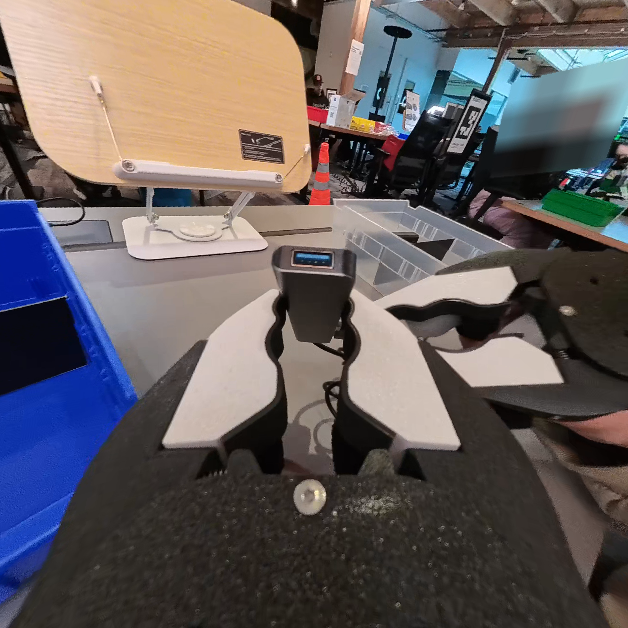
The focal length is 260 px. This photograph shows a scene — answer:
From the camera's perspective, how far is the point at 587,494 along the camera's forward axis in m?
0.236

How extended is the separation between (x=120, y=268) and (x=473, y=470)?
1.471 ft

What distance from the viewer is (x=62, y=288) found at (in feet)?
0.869

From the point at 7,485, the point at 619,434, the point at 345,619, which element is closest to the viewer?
the point at 345,619

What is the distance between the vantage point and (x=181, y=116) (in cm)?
33.9

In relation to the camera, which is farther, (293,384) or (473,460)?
(293,384)

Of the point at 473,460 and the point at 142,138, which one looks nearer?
the point at 473,460

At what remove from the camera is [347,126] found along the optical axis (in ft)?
8.378

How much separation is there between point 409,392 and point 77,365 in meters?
0.293

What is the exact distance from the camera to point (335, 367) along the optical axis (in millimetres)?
300

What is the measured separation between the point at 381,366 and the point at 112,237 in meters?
0.515

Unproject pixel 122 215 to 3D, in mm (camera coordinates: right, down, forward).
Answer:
(-361, -186, 497)

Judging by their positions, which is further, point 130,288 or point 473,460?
point 130,288

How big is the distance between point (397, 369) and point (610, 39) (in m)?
8.400

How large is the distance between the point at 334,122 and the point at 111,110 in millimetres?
2665

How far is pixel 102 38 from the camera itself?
0.950 feet

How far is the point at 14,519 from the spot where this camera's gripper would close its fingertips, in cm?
22.2

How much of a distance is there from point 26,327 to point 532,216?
1857mm

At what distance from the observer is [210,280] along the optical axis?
0.388 meters

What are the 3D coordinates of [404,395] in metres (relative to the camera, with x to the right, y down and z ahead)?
(0.025, 0.023, 0.073)

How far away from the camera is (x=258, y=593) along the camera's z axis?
3.9 cm

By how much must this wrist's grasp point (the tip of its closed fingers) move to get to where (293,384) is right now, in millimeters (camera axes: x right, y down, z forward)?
(-20, 83, 127)

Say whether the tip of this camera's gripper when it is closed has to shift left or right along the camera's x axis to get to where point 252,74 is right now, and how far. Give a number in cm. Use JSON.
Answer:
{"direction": "left", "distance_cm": 8.7}

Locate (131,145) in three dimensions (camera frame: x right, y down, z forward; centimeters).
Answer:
(-21.7, -20.1, 31.4)

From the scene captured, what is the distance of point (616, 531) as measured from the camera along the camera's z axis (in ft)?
0.752

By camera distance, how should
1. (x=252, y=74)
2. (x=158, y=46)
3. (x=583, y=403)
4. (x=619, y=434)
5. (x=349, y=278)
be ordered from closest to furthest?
(x=349, y=278) → (x=583, y=403) → (x=619, y=434) → (x=158, y=46) → (x=252, y=74)

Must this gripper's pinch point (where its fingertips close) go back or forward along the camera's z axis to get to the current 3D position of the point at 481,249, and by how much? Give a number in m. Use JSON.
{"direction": "forward", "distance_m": 0.333}
